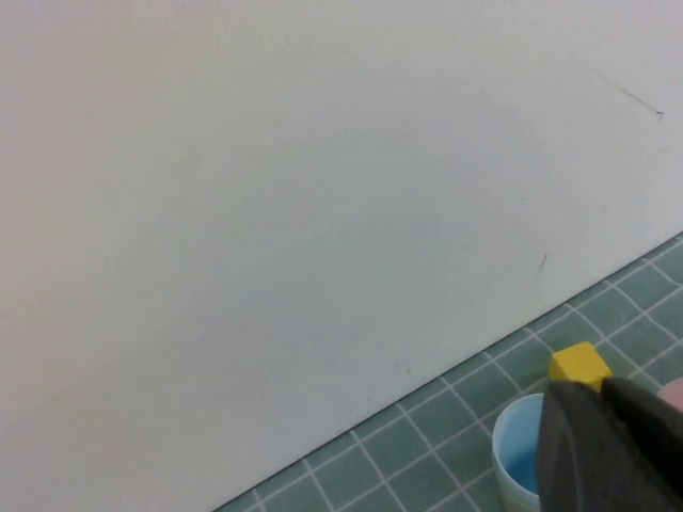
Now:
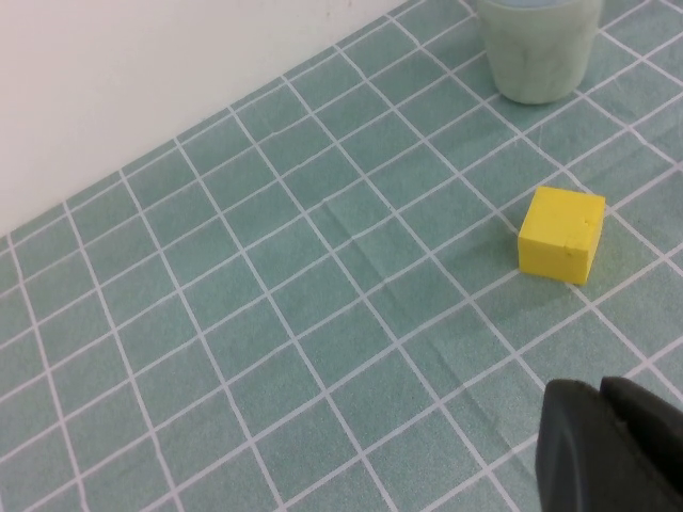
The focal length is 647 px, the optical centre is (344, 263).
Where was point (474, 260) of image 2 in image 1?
out of view
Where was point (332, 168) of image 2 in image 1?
out of view
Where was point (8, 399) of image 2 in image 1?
out of view
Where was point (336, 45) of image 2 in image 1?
[360, 425]
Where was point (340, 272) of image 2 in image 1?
out of view
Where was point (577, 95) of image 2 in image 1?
out of view
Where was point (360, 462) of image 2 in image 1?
out of view
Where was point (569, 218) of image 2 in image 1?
out of view
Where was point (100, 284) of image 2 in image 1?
out of view
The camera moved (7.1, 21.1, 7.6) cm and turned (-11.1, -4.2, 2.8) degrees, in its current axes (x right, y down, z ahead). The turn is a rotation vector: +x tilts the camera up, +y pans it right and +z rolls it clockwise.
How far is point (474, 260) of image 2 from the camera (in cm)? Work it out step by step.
Match in image 1: out of view, so can't triangulate
Depth: about 39.1 cm
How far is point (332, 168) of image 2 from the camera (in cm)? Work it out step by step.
Match in image 1: out of view, so can't triangulate
Depth: about 46.5 cm
